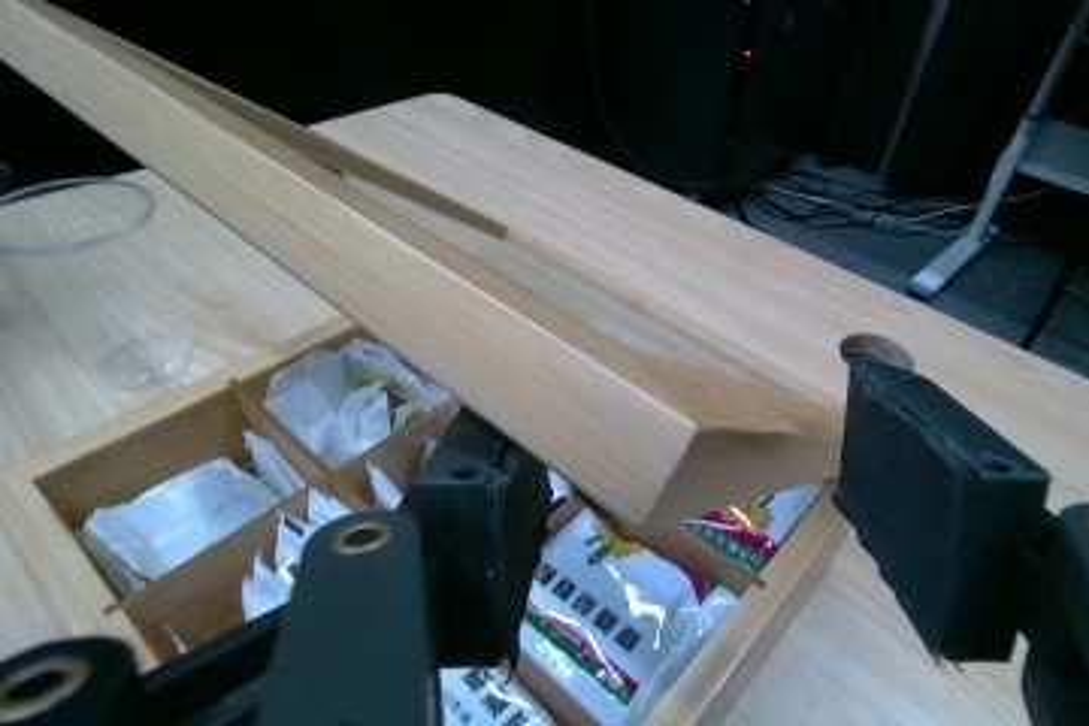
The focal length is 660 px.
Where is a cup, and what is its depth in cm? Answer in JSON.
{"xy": [86, 264], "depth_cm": 29.9}
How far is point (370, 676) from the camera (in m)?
0.05
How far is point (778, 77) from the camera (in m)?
1.81
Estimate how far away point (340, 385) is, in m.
0.28
